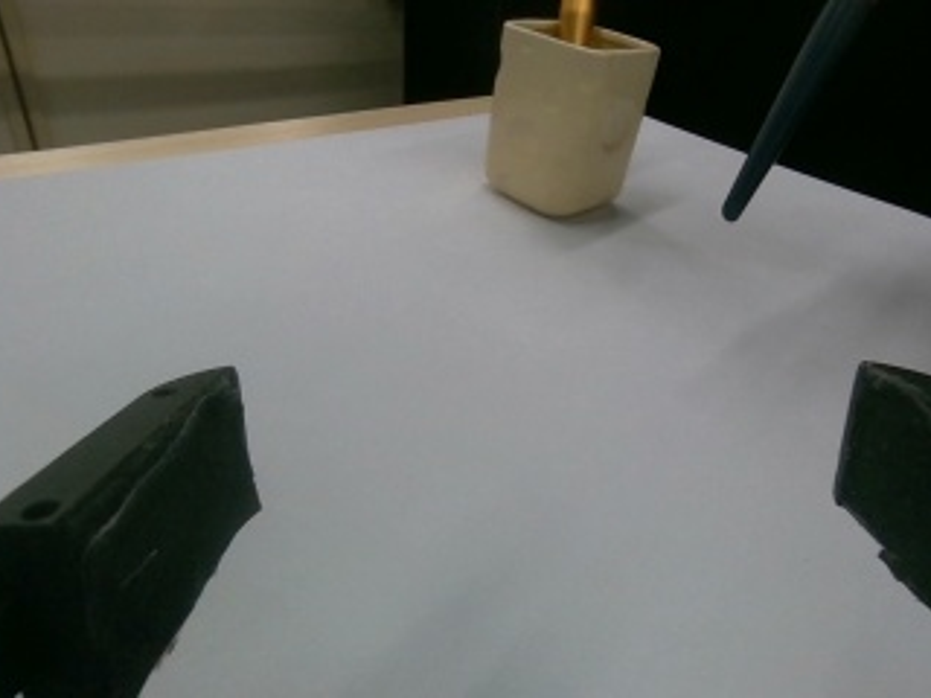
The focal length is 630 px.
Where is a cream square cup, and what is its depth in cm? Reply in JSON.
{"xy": [571, 88], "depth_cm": 37.4}
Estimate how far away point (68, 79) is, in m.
1.295
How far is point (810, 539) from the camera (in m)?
0.231
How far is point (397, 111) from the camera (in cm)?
64.5
